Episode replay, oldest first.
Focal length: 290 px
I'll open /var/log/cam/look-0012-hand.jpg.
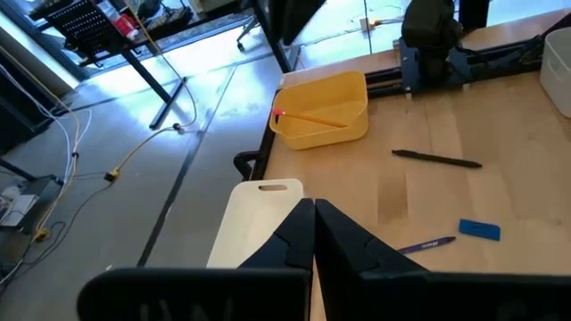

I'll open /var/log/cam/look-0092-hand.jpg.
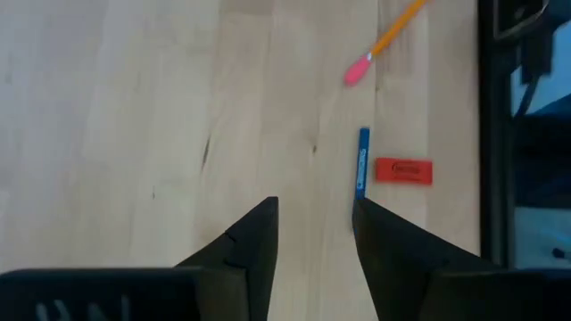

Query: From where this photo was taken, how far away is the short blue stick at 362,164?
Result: roughly 23.7 cm
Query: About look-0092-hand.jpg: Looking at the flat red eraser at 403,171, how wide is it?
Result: roughly 2.1 cm
